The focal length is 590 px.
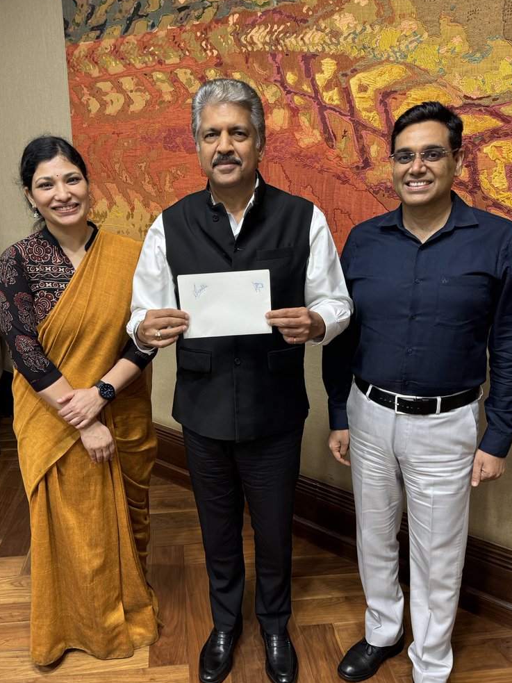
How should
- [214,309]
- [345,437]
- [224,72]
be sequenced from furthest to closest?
[224,72]
[345,437]
[214,309]

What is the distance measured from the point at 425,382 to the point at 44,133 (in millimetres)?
2669

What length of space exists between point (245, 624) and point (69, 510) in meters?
0.73

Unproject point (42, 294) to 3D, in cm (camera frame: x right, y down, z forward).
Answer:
(-59, -13, 163)

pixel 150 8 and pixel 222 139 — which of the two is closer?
pixel 222 139

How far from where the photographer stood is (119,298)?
1669 millimetres

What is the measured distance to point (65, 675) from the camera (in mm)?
1787

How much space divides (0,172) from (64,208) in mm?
2307

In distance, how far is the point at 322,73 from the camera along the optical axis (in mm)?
2056

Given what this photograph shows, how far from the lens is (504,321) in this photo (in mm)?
1442

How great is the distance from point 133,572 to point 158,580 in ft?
1.29

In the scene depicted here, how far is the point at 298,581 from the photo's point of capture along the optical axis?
2223mm

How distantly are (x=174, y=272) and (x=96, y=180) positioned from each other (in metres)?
1.64

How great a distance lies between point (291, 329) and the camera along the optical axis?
1388 millimetres

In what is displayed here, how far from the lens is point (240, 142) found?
1.41 meters

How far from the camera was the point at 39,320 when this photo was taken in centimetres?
163

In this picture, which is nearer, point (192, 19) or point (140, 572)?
point (140, 572)

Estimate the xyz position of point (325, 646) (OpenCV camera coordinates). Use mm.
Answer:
(226, 994, 1895)

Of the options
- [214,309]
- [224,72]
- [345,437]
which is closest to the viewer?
[214,309]

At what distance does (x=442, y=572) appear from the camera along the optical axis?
1.55 meters

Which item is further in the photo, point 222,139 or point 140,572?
point 140,572

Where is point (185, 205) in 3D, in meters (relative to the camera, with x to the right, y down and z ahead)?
(-0.18, -0.35, 1.52)

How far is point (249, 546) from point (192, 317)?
1.40 metres
